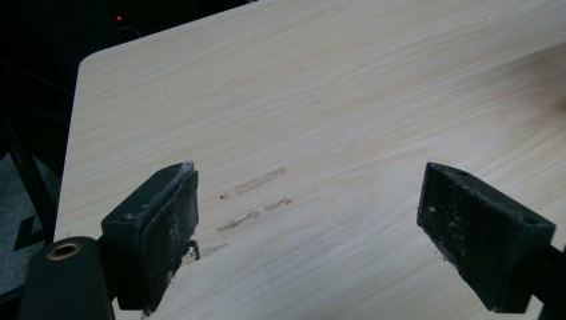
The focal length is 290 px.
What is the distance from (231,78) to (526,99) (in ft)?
0.86

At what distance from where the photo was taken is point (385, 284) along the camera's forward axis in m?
0.16

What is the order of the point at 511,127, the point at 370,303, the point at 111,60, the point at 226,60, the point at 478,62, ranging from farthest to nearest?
1. the point at 111,60
2. the point at 226,60
3. the point at 478,62
4. the point at 511,127
5. the point at 370,303

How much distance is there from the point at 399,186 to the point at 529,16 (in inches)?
10.49

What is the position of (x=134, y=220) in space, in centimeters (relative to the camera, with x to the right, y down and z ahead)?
(-3.3, 1.3, 6.4)

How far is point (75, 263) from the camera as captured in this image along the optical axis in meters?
0.06

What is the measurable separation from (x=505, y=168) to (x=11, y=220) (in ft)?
5.07

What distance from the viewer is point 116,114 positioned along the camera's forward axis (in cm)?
29.0

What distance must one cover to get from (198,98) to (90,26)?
3.642 ft

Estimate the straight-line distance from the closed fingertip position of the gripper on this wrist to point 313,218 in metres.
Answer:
0.08

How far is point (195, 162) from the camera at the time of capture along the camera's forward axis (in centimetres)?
23.5

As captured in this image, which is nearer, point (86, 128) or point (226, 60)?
point (86, 128)

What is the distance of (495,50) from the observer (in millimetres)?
272

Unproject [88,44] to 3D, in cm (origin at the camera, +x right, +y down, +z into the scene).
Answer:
(-74.8, -44.5, 110.4)

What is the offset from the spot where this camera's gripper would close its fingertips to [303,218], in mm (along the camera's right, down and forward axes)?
(4, 30, 77)

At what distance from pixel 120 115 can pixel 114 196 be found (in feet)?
0.34

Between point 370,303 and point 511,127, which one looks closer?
point 370,303

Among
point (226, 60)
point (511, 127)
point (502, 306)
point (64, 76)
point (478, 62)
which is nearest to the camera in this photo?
point (502, 306)

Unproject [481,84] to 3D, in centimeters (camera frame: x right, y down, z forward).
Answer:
(16.9, -6.5, 24.6)

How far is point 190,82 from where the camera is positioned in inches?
12.15

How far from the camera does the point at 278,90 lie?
0.28 metres

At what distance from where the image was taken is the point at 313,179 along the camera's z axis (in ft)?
0.68

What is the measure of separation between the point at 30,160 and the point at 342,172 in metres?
1.17

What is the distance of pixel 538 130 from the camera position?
0.21 meters

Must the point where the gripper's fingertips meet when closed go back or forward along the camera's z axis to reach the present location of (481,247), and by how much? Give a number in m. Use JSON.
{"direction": "back", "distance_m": 0.039}

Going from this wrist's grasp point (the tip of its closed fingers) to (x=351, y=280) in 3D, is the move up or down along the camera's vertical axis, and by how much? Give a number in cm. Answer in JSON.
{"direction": "down", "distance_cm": 6.0}

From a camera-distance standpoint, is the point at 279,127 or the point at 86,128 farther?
the point at 86,128
